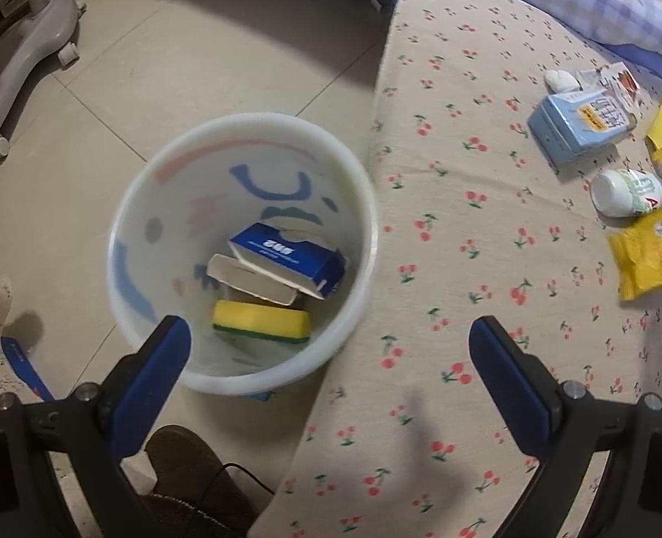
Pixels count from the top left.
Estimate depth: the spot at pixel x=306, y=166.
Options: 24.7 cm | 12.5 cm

24.7 cm

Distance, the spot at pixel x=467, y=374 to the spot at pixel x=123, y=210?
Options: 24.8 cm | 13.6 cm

24.8 cm

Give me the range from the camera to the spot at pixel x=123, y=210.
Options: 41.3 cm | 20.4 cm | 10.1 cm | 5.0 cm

20.4 cm

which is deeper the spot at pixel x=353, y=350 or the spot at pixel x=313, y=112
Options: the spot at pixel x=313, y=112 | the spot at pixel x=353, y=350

the spot at pixel x=313, y=112

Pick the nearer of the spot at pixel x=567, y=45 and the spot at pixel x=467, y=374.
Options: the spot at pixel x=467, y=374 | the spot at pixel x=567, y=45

the spot at pixel x=467, y=374

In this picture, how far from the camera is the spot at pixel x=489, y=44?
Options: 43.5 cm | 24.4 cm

24.4 cm

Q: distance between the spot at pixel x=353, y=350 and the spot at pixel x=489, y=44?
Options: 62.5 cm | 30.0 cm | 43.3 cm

30.0 cm

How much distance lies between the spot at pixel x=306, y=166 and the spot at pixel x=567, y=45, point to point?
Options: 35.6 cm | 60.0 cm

35.6 cm

